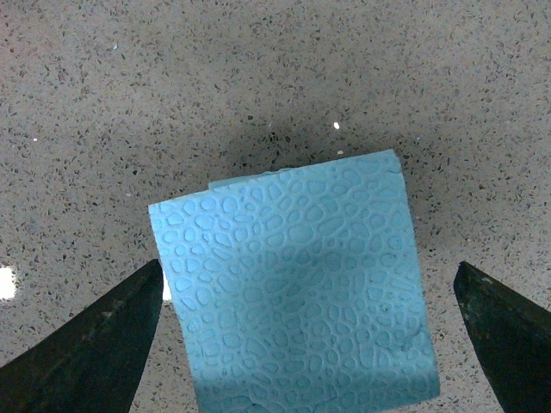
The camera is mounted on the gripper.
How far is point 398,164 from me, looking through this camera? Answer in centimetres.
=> 8.2 centimetres.
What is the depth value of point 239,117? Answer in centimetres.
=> 18.9 centimetres.
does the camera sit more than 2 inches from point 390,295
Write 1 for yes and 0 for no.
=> 1
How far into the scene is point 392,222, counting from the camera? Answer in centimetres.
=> 8.2 centimetres.
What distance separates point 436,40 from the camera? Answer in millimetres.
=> 192 millimetres.
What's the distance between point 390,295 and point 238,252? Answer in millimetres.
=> 38 millimetres.
